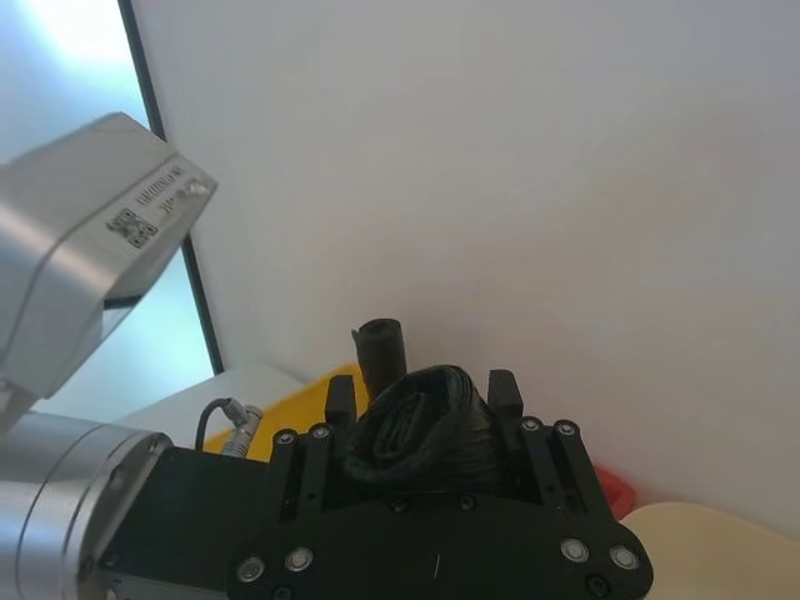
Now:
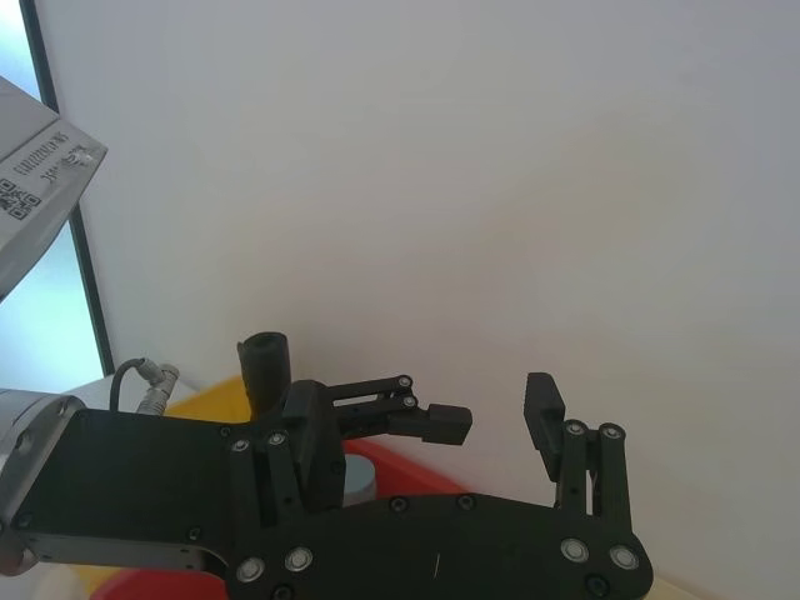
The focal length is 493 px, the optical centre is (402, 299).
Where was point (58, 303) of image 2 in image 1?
[170, 306]
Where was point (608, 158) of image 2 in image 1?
[773, 91]
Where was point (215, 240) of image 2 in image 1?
[317, 232]
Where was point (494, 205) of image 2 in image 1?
[627, 163]
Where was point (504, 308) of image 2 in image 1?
[642, 274]
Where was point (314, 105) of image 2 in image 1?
[417, 83]
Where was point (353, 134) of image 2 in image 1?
[461, 107]
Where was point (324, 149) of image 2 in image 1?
[430, 126]
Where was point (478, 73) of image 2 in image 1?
[605, 20]
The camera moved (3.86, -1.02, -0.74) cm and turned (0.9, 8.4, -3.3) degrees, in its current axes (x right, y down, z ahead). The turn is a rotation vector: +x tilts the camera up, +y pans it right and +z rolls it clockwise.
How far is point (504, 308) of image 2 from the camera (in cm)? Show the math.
Same point in image 1: (642, 274)
Lens distortion: small
Without the rotation = (642, 274) rotated by (-0.9, -8.4, 3.3) degrees = (559, 294)
Parallax in x = 559 − 504 = 55 px
Pixels from centre = 559 − 402 = 157 px
Depth = (focal length × move right − pixels from centre × move ahead) / parallax = (493 × 3.86 − 157 × (-0.74)) / 55 = (1902.98 − (-116.18)) / 55 = 2019.16 / 55 = 36.7 cm
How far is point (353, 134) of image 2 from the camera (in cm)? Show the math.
Same point in image 1: (461, 107)
Lens distortion: small
Without the rotation = (461, 107) rotated by (-0.9, -8.4, 3.3) degrees = (399, 119)
Parallax in x = 399 − 353 = 46 px
Pixels from centre = 399 − 402 = -3 px
Depth = (focal length × move right − pixels from centre × move ahead) / parallax = (493 × 3.86 − (-3) × (-0.74)) / 46 = (1902.98 − 2.22) / 46 = 1900.76 / 46 = 41.3 cm
